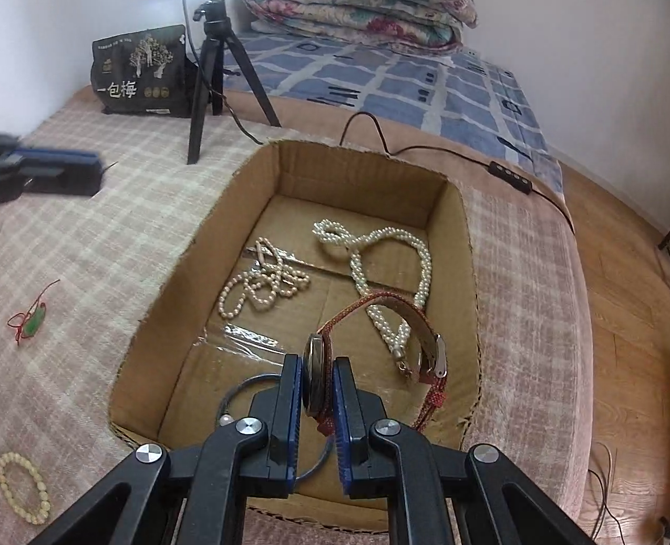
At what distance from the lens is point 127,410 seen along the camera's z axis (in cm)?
13.2

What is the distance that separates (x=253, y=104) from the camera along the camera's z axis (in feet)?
1.468

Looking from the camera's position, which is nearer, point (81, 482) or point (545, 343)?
point (81, 482)

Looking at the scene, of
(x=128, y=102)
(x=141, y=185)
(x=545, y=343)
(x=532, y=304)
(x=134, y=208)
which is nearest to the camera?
(x=545, y=343)

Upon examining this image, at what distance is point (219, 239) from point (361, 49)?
88.2 cm

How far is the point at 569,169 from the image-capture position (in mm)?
1239

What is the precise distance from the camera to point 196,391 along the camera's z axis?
185 millimetres

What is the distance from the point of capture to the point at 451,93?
2.121 feet

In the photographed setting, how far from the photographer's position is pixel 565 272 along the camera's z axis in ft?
0.960

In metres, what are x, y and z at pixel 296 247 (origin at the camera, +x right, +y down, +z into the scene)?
(-0.032, -0.021, 0.269)

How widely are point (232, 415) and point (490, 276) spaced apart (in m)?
0.246

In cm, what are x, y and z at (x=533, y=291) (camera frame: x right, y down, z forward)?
(19.4, 1.7, 27.3)

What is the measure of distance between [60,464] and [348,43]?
3.727 ft

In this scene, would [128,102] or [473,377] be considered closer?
[473,377]

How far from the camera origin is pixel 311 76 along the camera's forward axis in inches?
23.52

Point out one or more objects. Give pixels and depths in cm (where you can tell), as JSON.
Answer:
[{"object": "cream bead bracelet", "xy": [22, 487]}, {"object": "cable", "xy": [510, 177]}, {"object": "smaller pearl strand", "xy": [264, 284]}, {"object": "black tripod", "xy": [209, 71], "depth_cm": 30.3}, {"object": "red-corded green pendant", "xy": [33, 321], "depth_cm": 19.1}, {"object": "red woven strap", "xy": [364, 305]}]

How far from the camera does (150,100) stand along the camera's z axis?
0.397m

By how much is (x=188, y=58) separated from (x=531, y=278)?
1.693ft
